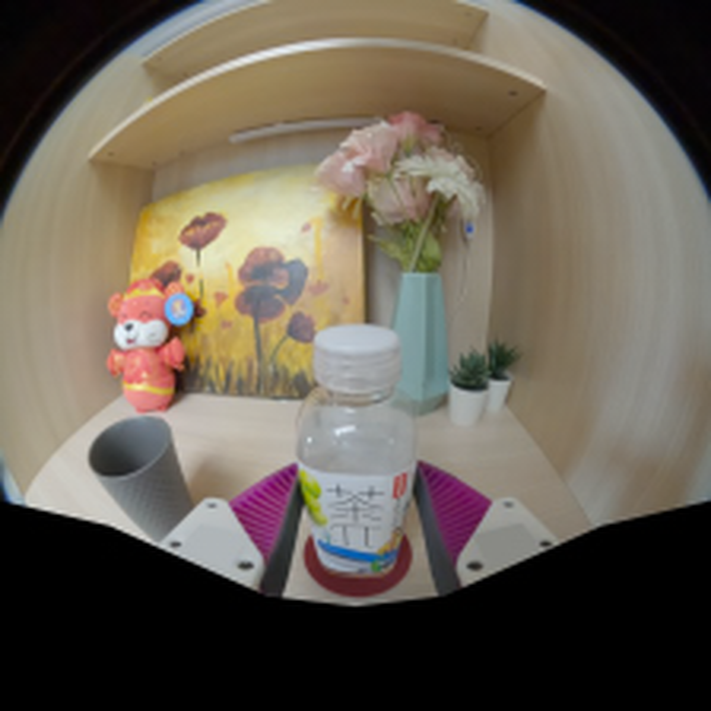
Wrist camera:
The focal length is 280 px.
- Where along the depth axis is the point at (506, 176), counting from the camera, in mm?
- Depth: 346 mm.
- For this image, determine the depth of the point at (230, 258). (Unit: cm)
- Somewhere near 41.0 cm.
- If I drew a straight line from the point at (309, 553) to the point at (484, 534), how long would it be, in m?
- Close to 0.171 m.
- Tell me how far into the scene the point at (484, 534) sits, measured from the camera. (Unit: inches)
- The depth is 2.9 in.
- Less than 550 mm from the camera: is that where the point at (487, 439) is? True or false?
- true
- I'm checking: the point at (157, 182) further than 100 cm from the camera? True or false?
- false
